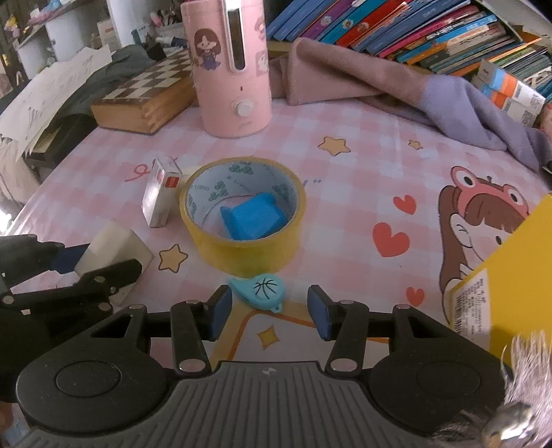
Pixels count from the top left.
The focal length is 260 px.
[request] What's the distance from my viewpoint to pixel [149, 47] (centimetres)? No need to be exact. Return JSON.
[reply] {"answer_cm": 44}
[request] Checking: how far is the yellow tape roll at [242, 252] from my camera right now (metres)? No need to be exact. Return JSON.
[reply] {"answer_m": 0.16}
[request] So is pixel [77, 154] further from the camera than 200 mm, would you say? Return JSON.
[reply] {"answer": true}
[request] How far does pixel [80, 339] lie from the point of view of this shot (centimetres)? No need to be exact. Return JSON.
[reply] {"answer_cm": 5}
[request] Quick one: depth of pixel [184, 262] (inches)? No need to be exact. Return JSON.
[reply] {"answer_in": 8}
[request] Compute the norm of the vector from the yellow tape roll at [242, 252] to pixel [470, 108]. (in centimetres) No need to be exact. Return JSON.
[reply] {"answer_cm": 38}
